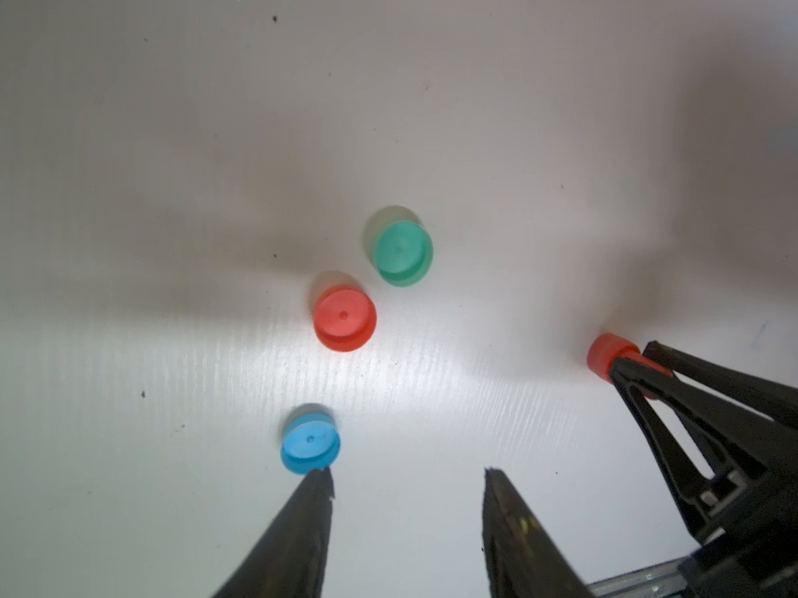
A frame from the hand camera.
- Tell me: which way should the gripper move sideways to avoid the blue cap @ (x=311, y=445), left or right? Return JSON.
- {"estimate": "right"}
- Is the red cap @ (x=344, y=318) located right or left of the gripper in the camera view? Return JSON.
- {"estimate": "left"}
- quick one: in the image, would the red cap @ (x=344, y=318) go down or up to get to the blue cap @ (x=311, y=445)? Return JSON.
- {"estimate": "down"}
